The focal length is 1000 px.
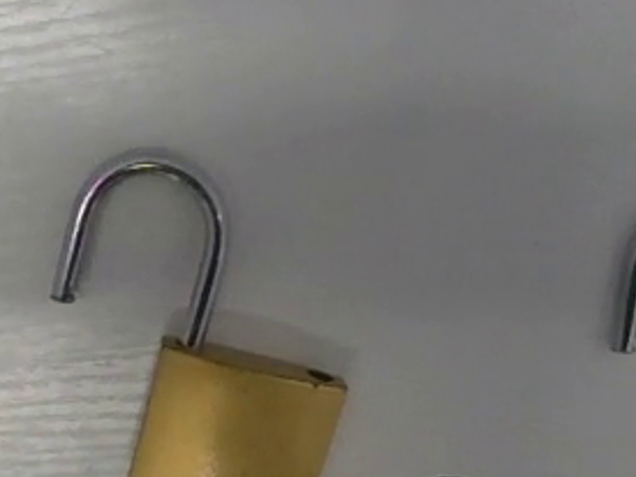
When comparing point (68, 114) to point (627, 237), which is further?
point (627, 237)

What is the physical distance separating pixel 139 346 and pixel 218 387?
0.063 feet

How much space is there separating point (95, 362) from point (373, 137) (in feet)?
0.229

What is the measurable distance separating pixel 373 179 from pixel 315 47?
0.027 m

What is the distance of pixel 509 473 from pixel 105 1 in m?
0.127

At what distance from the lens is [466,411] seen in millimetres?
211

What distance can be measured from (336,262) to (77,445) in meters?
0.065

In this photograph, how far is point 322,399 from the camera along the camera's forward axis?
196mm

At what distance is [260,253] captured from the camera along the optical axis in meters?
0.196

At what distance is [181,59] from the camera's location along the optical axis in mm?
185

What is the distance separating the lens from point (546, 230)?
203 millimetres

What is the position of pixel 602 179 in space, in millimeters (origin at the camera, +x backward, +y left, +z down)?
(-202, -53, -11)

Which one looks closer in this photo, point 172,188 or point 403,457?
point 172,188

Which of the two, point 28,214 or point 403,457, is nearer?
point 28,214

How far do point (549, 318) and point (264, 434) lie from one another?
0.062 m

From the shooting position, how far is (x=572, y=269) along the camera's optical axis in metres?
0.206

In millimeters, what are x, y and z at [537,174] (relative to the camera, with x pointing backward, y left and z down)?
(-200, -41, -11)

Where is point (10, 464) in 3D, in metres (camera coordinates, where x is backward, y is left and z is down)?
(-0.200, 0.065, 0.047)

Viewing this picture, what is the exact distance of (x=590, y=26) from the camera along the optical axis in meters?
0.194

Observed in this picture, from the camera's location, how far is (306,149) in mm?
192

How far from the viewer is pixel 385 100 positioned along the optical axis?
0.192 m
